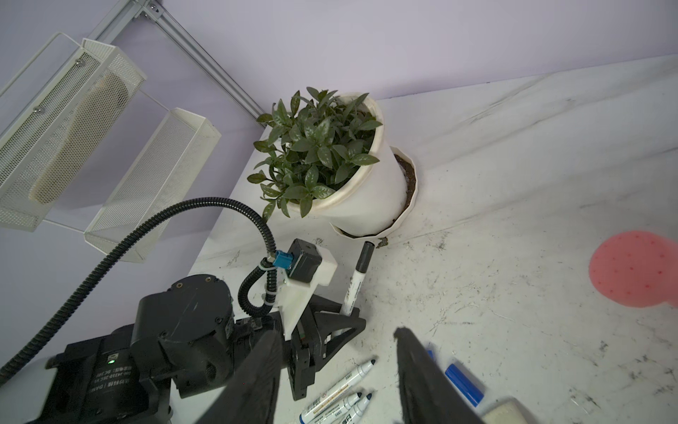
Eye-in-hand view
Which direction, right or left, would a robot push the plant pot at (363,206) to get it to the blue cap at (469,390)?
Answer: Right.
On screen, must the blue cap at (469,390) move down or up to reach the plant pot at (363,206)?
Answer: Up.
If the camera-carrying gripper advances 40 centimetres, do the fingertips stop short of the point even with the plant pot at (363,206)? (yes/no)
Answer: No.
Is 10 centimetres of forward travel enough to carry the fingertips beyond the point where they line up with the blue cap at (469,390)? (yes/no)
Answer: Yes.
